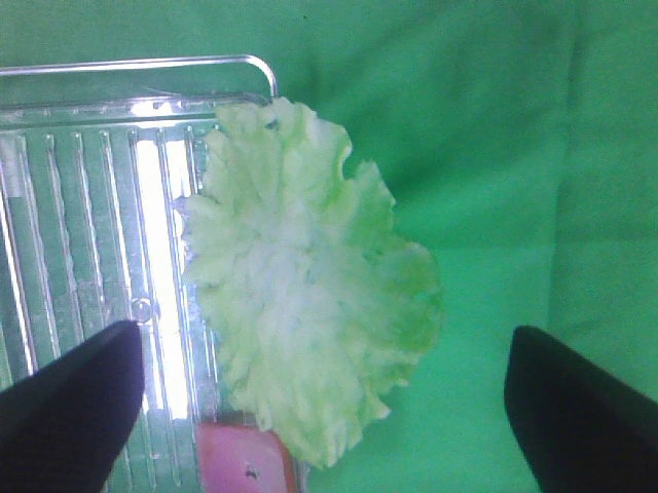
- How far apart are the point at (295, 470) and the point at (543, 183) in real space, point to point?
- 16.2 centimeters.
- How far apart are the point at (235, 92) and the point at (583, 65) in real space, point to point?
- 14.1 centimeters.
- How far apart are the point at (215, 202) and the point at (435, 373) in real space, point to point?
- 12.3 centimeters.
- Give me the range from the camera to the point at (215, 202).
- 20.4 centimeters.
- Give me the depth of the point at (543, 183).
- 21.8 centimeters.
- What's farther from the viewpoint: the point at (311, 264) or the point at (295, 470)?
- The point at (295, 470).
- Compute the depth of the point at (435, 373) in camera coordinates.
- 23.2 centimeters.
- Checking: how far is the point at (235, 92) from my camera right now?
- 20.6 centimeters.
